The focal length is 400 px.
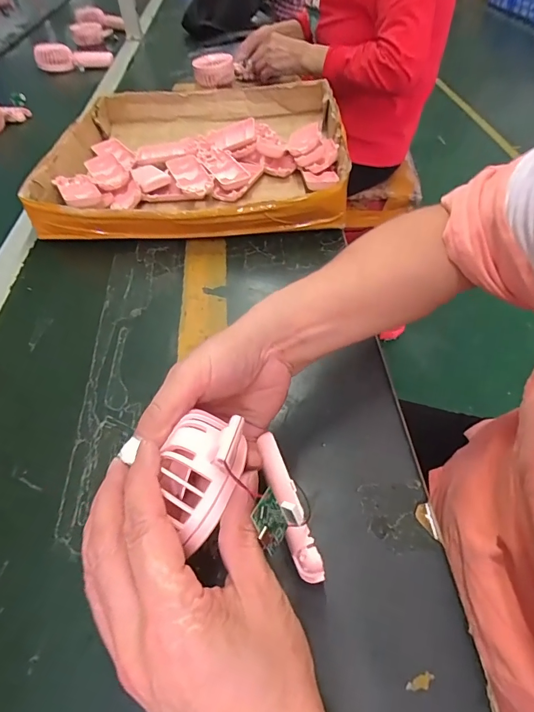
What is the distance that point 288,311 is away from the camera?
0.289m

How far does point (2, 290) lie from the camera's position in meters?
0.473

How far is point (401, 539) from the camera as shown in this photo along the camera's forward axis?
278mm

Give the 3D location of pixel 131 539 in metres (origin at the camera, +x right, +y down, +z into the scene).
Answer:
(-0.060, 0.081, 0.179)

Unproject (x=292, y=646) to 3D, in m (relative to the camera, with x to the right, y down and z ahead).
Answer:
(0.011, 0.128, 0.178)

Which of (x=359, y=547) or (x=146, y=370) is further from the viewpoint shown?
(x=146, y=370)

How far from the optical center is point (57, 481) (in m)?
0.322

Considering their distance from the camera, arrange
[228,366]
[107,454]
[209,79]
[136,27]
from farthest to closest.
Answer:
[136,27] > [209,79] > [107,454] > [228,366]

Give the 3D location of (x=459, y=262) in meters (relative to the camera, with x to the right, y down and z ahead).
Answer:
(0.151, -0.073, 0.317)

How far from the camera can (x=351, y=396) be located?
0.359 metres

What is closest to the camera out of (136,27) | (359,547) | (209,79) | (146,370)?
(359,547)

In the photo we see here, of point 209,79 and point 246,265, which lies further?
point 209,79

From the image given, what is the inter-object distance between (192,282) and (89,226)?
0.157m

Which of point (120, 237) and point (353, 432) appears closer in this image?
point (353, 432)

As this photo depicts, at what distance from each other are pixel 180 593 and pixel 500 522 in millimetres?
263

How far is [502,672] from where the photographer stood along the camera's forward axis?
0.291 meters

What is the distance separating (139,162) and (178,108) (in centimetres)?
17.9

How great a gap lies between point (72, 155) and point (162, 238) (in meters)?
0.250

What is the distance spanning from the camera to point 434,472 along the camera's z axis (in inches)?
17.60

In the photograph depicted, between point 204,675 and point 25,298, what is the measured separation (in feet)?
1.452

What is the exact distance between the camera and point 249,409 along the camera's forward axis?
11.16 inches

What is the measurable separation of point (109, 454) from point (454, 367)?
1069 mm

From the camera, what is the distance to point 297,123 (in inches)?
28.09
